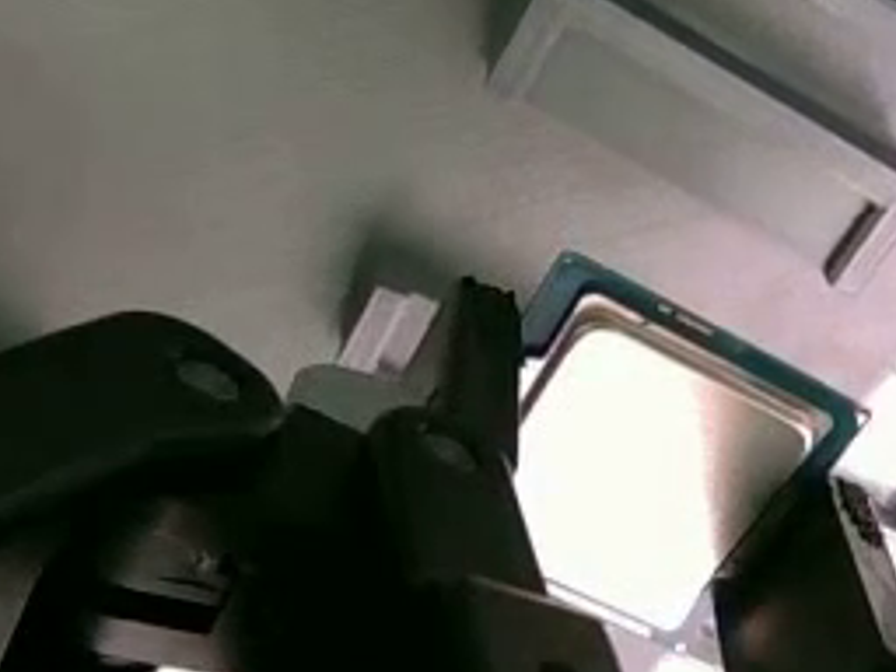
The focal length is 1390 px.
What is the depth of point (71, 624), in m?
0.103
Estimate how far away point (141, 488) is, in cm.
10.1
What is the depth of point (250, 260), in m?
0.201
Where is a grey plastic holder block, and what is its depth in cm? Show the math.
Pixel: (589, 57)
Edges: (677, 184), (742, 68)
Span in pixels = √((742 - 677)² + (184 - 68)²) = 133 px
Physical span ≈ 1.7 cm
Depth = focal length × physical span / span in pixels = 1390 × 1.7 / 133 = 17.8 cm
